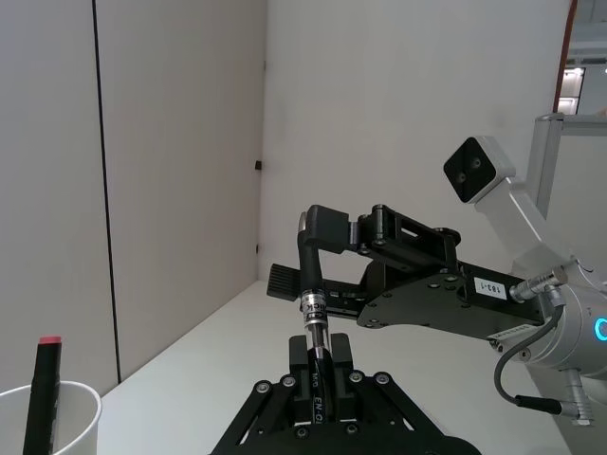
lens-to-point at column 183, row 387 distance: 17.9 in
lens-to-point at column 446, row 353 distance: 23.4 in
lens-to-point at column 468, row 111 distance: 24.3 in
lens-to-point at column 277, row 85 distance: 27.4 in
